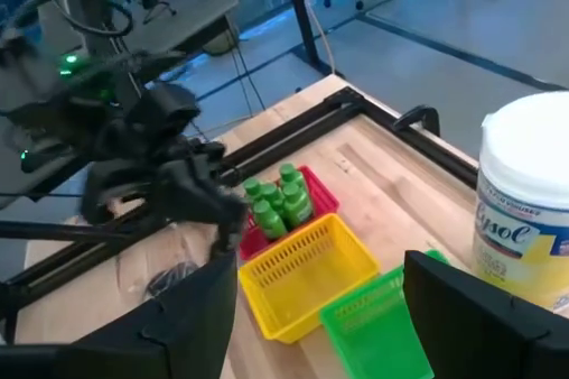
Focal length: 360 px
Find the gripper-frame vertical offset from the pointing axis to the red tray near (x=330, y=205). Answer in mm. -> The TCP, moving up or down in gripper coordinates to center on the red tray near (x=330, y=205), needs to go 130 mm down.
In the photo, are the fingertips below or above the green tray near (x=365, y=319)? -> In the photo, the fingertips are above the green tray near (x=365, y=319).
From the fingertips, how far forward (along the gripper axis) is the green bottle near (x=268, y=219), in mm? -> 347 mm along the approach axis.
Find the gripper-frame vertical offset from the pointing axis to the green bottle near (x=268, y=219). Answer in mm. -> The TCP, moving up or down in the gripper's own frame to center on the green bottle near (x=268, y=219), needs to go 132 mm down.
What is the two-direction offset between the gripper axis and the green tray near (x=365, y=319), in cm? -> The in-plane displacement from the gripper axis to the green tray near (x=365, y=319) amounts to 7.6 cm right and 22.4 cm down.
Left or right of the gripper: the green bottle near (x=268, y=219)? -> From what I can see, left.
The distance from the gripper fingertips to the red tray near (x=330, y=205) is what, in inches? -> The fingertips are 16.3 in from the red tray near (x=330, y=205).
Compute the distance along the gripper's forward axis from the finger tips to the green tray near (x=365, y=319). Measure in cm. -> Roughly 26.1 cm ahead of the tips.
